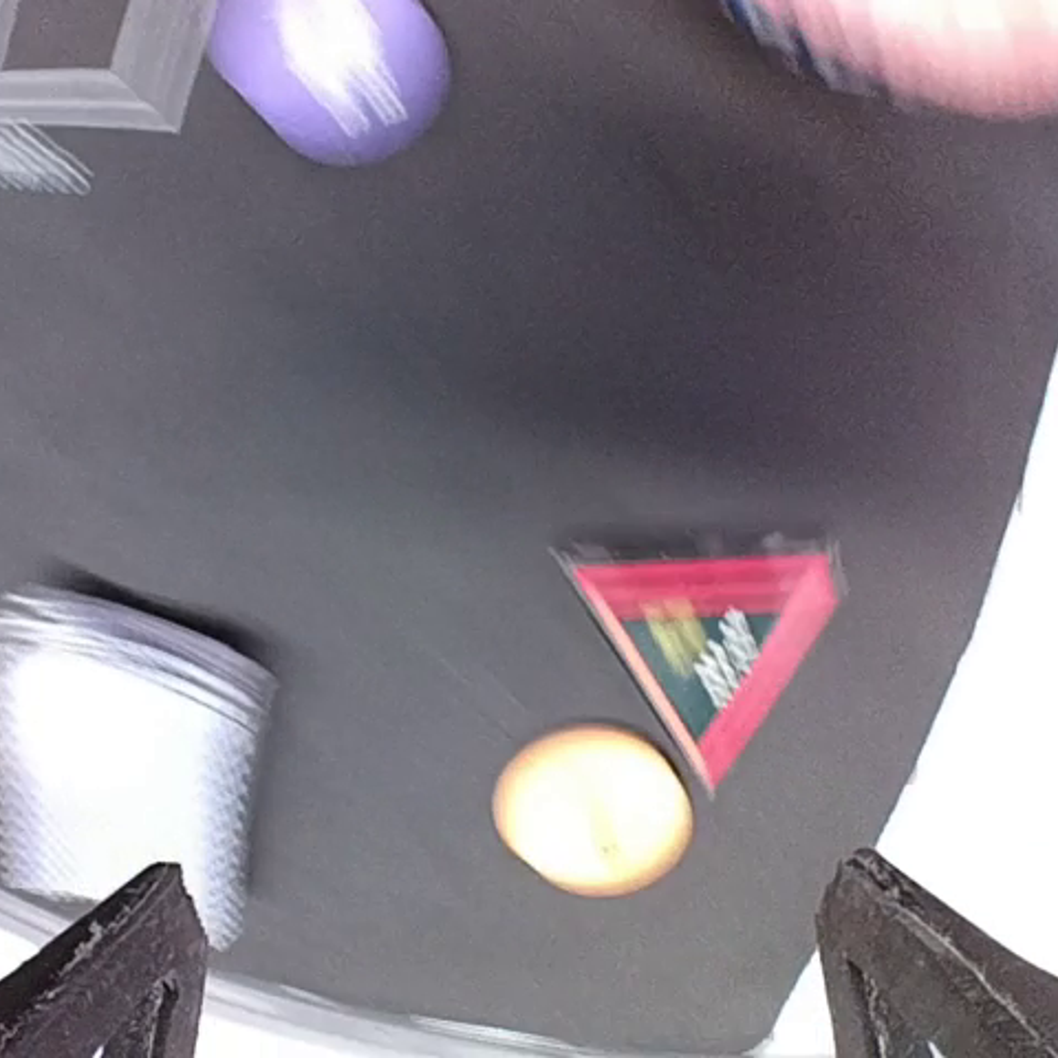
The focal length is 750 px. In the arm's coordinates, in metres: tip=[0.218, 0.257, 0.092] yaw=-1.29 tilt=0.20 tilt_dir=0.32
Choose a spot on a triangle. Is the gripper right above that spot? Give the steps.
Triangle: at (710, 618)
Spot straight below the gripper: (511, 651)
Gap right in the image ~ 0.047 m
Gap up in the image ~ 0.009 m
Image right, in the arm's axes = (cos(yaw), sin(yaw)) = (cos(-1.29), sin(-1.29)) = (0.277, -0.961)
Image up, in the arm's axes = (-sin(yaw), cos(yaw)) = (0.961, 0.277)
Move = gap right * image right + gap up * image up = 0.047 * (0.277, -0.961) + 0.009 * (0.961, 0.277) = (0.022, -0.043) m
Goal = tip + move = (0.218, 0.257) + (0.022, -0.043) = (0.240, 0.214) m
Distance to move = sqrt(0.022**2 + (-0.043)**2) = 0.048 m
Lined up (within 0.02 m)? 0.048 >= 0.02, so no
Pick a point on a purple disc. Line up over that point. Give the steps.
Purple disc: at (344, 76)
Spot straight below the gripper: (511, 651)
Gap right in the image ~ -0.035 m
Gap up in the image ~ 0.137 m
Image right, in the arm's axes = (cos(yaw), sin(yaw)) = (cos(-1.29), sin(-1.29)) = (0.277, -0.961)
Image up, in the arm's axes = (-sin(yaw), cos(yaw)) = (0.961, 0.277)
Move = gap right * image right + gap up * image up = -0.035 * (0.277, -0.961) + 0.137 * (0.961, 0.277) = (0.122, 0.072) m
Goal = tip + move = (0.218, 0.257) + (0.122, 0.072) = (0.340, 0.329) m
Distance to move = sqrt(0.122**2 + 0.072**2) = 0.142 m
Lined up already (within 0.02 m)? 0.142 >= 0.02, so no
